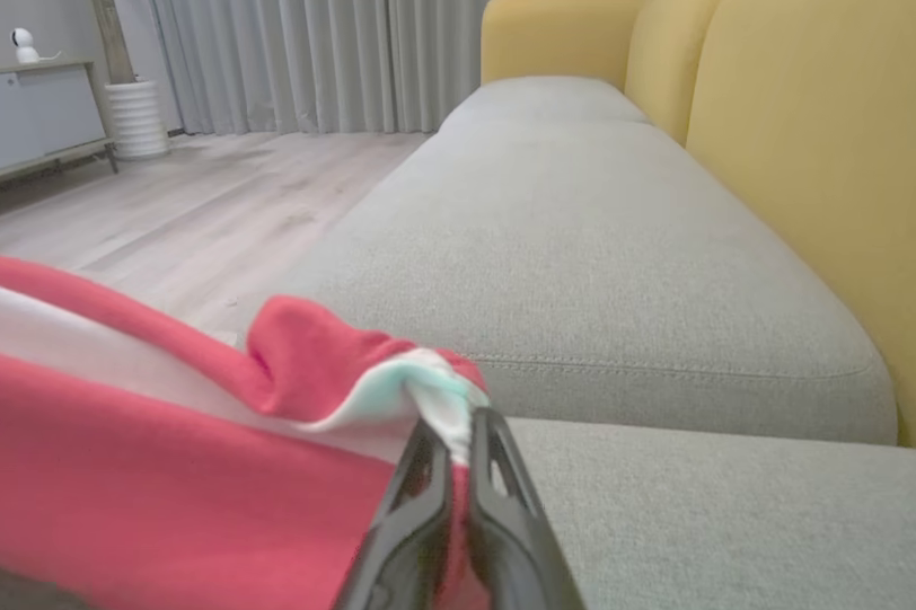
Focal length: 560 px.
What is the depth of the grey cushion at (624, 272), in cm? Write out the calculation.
Actual size ≈ 50.2 cm
Edge pixels: (314, 248), (827, 289)
Apparent size = sqrt((827 - 314)^2 + (289 - 248)^2) = 515 px
Distance = focal length * actual size / apparent size = 560 * 50.2 / 515 = 54.6 cm
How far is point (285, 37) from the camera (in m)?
3.234
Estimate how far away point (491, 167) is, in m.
0.824
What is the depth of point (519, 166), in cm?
82.8
